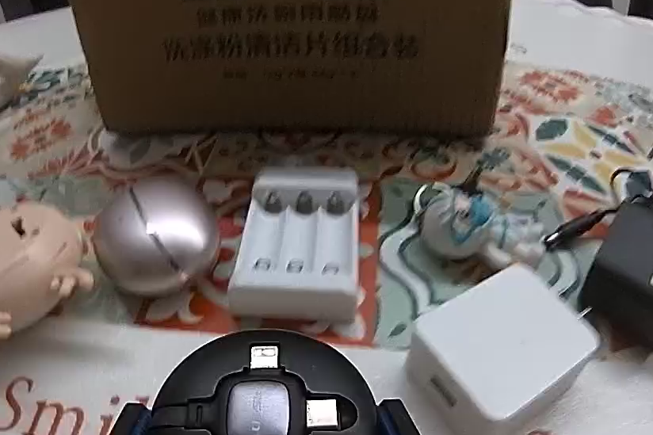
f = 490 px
What does the silver egg-shaped case seen at 155,236 measure across?
a) 48 mm
b) 98 mm
c) 23 mm
d) 201 mm

a)

Distance, the cardboard box seen at 294,2 to the white cube adapter seen at 500,368?
a) 94 mm
b) 179 mm

b)

Measure the white battery charger seen at 302,248 to the small figurine seen at 460,224, straight line.
a) 34 mm
b) 63 mm

b)

